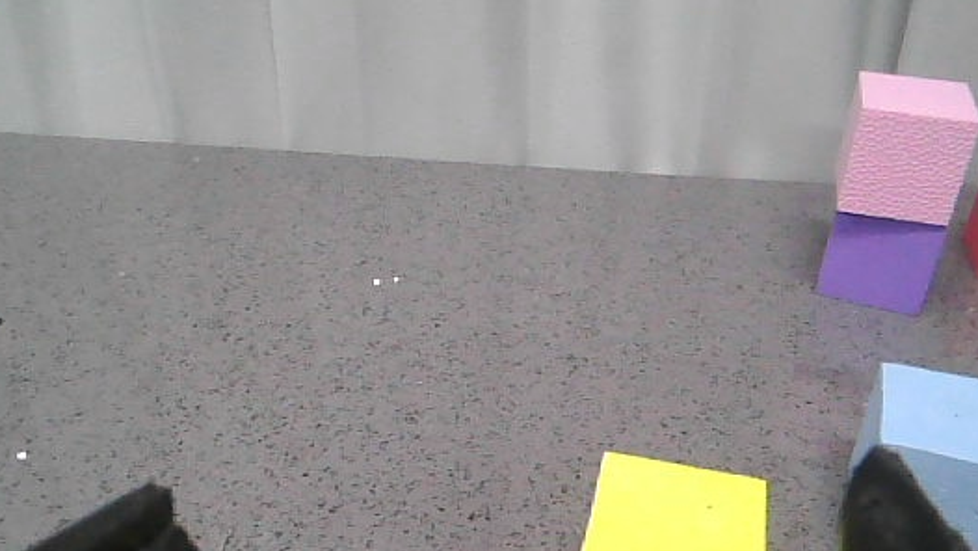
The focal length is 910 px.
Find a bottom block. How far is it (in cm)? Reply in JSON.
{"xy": [882, 261], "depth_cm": 53.1}
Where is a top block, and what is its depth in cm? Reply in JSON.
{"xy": [910, 136], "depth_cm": 48.3}
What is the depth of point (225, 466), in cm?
41.4
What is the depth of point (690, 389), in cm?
47.5
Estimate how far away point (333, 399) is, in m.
0.46
